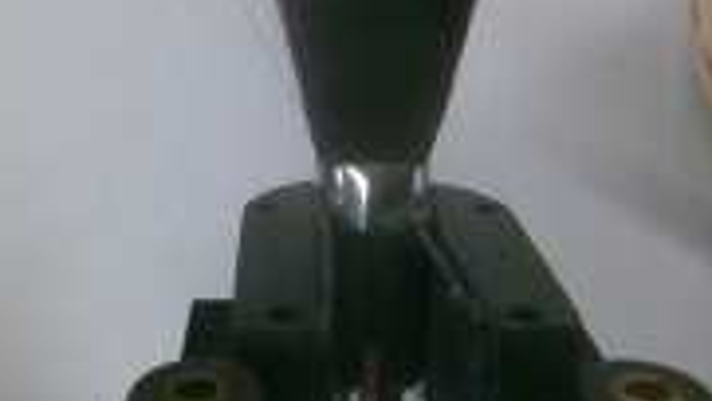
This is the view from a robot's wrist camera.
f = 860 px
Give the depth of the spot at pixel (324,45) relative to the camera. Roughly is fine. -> It's 0.08 meters away.
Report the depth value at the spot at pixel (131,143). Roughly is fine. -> Estimated at 0.23 meters.
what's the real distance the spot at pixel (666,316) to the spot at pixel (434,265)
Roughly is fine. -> Best guess: 0.12 meters.
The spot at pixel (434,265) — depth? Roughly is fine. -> Looks like 0.08 meters.
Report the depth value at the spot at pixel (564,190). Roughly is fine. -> Close to 0.20 meters.
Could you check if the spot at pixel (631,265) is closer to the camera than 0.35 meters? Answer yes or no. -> yes
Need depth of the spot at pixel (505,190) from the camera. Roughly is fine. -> Approximately 0.20 meters.
